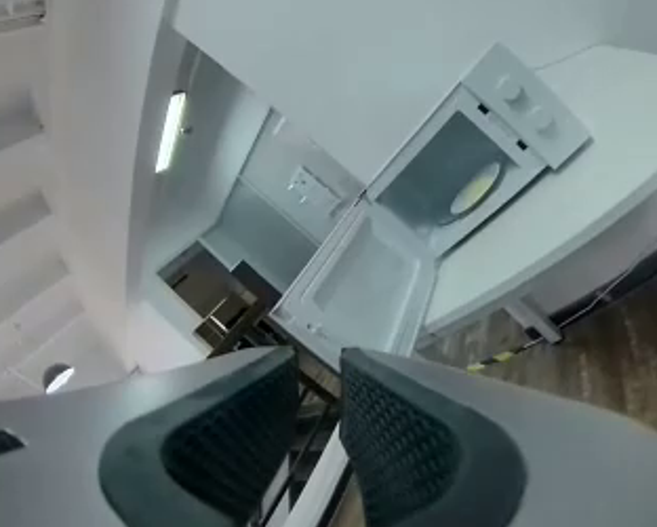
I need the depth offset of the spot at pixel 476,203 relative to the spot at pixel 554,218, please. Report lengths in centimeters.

19.1

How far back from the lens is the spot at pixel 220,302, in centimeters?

465.4

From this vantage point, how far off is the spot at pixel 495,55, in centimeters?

44.4

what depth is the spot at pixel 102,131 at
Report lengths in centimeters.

174.2

